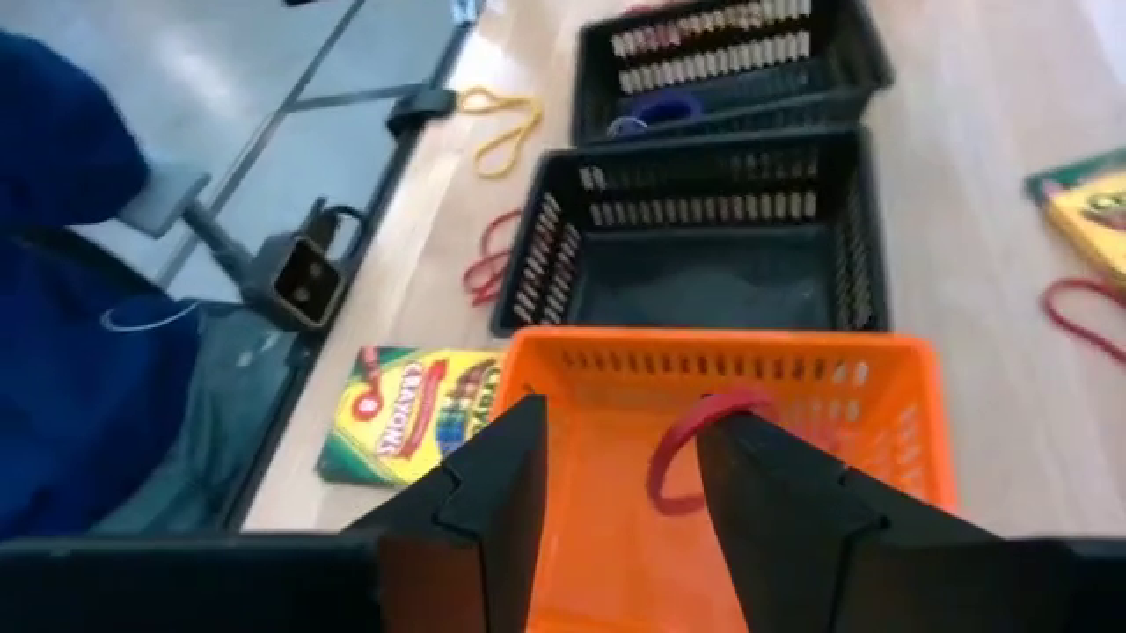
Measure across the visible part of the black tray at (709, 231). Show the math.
Physical size ≈ 15.4 cm
Edge pixels: (520, 233), (877, 228)
Size in pixels = sqrt((877 - 520)^2 + (233 - 228)^2) = 357 px
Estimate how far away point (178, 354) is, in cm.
61.5
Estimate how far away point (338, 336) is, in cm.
35.0
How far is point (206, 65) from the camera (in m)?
2.844
